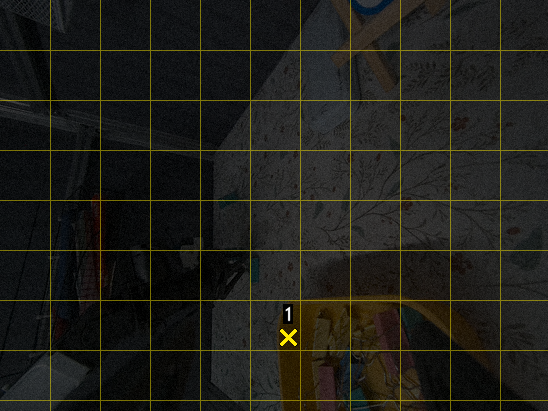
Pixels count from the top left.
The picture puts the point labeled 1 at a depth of 32.9 centimetres.
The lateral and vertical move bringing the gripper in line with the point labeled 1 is 2.5 centimetres to the left and 22.2 centimetres down.
